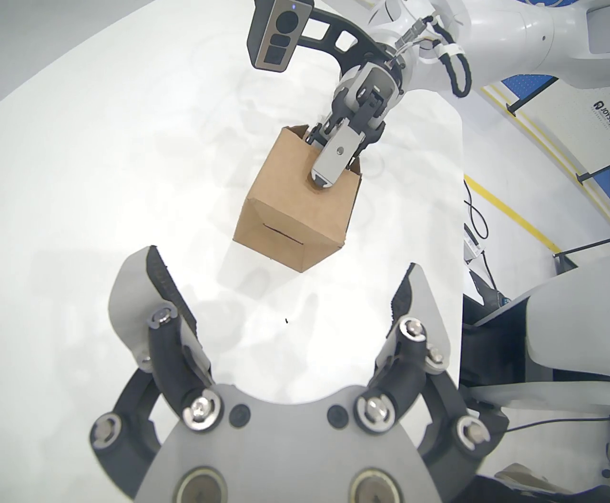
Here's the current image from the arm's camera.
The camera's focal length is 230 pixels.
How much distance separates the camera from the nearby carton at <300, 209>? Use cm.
17.8

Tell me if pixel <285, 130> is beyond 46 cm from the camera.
No.

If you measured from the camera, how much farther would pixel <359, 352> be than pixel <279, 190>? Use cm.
6.9

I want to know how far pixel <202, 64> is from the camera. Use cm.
28.2

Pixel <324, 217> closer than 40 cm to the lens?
Yes.

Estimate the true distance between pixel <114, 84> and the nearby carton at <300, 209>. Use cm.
25.4

